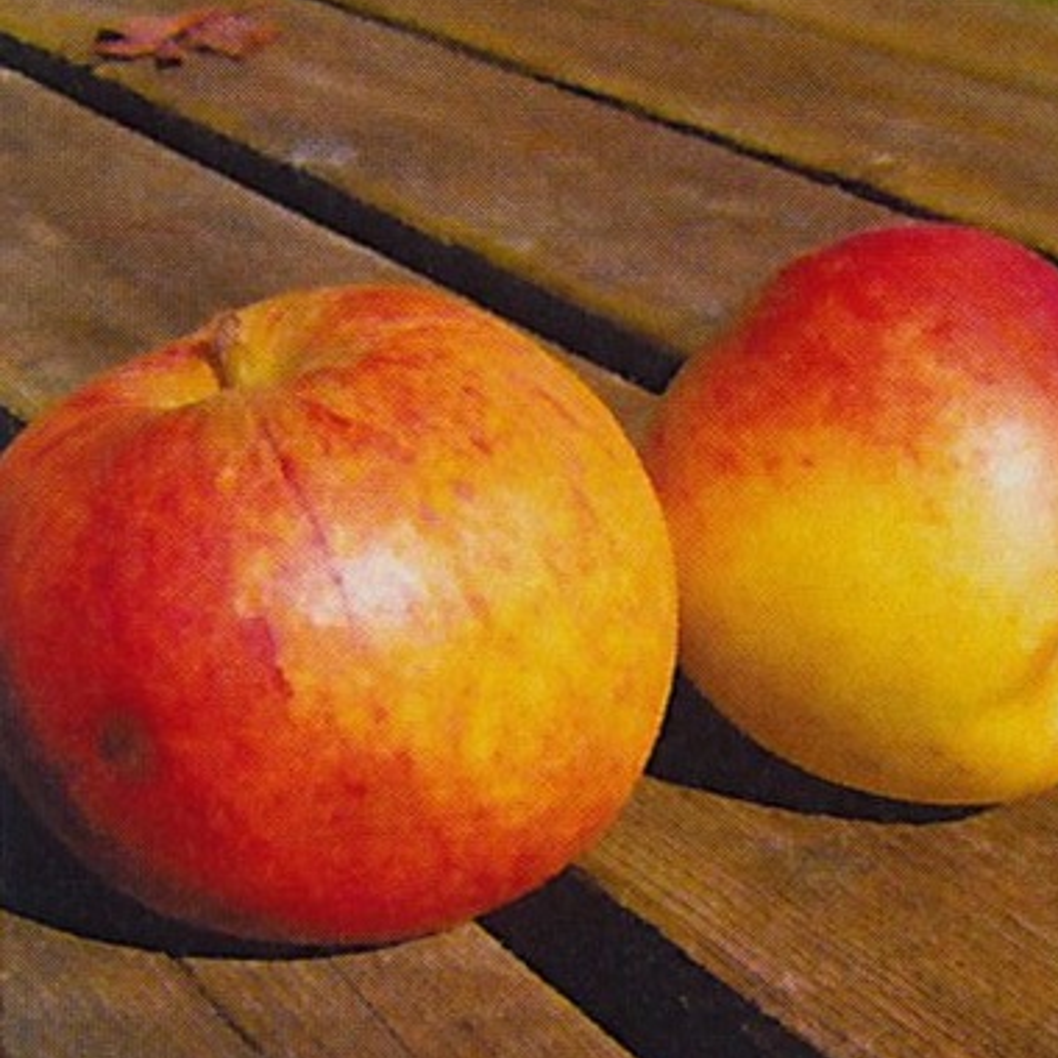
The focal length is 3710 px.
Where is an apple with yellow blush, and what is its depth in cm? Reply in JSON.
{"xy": [920, 516], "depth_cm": 48.5}
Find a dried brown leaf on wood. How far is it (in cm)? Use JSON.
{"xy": [187, 34], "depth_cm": 78.2}
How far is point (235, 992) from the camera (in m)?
0.47
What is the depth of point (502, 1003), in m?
0.46
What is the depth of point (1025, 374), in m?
0.49
